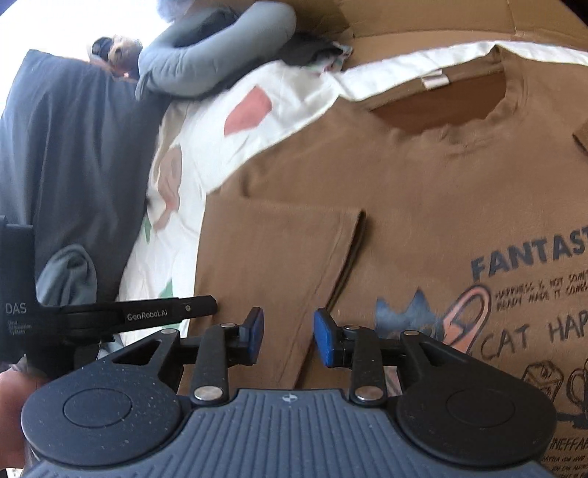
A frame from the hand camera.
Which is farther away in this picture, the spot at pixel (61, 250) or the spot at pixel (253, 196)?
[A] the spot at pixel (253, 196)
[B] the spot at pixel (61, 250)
[B] the spot at pixel (61, 250)

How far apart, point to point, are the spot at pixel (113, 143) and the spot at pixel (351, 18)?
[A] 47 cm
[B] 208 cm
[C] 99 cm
[A] 47 cm

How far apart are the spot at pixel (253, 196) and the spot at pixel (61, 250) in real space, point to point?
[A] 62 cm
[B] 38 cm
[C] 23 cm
[B] 38 cm

